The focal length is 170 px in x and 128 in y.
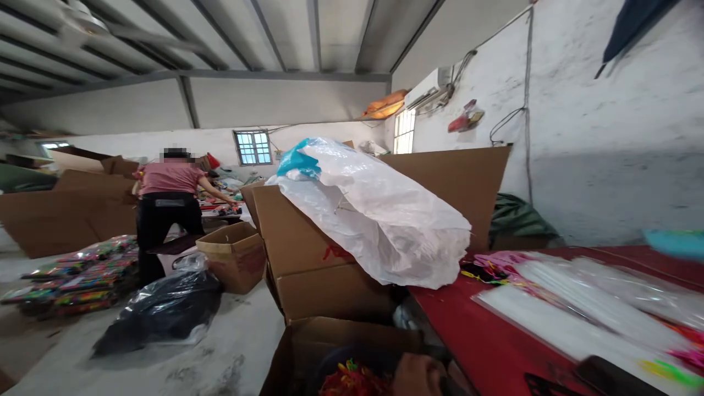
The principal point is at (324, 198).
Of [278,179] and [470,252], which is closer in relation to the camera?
[278,179]

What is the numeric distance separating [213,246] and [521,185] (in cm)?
232.8

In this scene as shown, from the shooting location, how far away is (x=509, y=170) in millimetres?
1379

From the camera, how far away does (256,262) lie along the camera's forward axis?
1410 mm

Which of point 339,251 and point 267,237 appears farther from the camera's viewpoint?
point 339,251

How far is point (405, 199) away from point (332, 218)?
0.24 metres

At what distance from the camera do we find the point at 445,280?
345 mm

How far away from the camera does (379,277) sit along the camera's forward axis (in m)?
0.47

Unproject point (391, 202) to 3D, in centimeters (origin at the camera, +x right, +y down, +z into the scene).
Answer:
(9.3, 0.7, 24.3)

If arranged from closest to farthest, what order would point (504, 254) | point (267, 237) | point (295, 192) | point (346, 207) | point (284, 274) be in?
point (346, 207) < point (295, 192) < point (267, 237) < point (284, 274) < point (504, 254)

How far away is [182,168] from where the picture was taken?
4.340 ft

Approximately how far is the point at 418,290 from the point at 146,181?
1.73m

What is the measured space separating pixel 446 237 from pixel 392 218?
0.12m

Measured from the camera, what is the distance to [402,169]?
694 millimetres

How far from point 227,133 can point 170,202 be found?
10.487 ft

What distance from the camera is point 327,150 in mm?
323

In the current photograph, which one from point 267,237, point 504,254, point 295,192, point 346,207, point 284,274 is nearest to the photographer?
point 346,207

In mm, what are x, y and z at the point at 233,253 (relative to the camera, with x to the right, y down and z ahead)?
(-582, 462, 1114)

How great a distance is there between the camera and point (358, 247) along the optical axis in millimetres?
449

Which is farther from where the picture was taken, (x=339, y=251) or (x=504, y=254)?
(x=504, y=254)

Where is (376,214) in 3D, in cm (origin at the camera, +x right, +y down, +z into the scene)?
(8.4, 3.4, 28.3)

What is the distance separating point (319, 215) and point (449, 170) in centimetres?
56.8

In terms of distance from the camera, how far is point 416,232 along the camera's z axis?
0.37m
